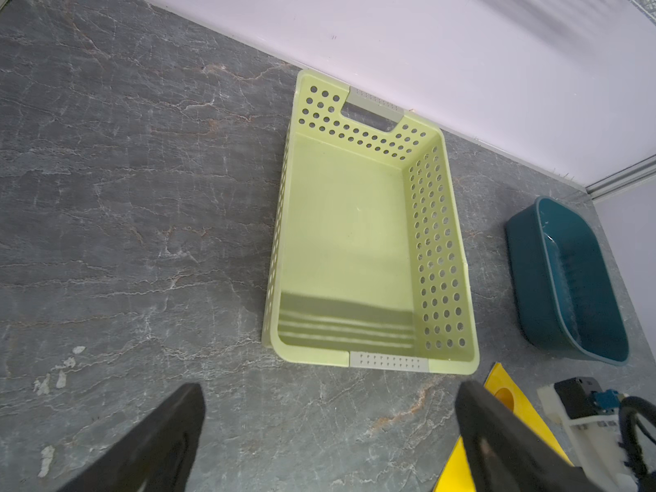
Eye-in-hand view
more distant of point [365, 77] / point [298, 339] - point [365, 77]
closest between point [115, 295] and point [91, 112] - point [115, 295]
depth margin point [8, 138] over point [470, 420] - 6.6 inches
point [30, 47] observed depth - 11.1 inches
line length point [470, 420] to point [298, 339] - 8.9 inches
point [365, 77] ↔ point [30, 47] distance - 17.2 inches
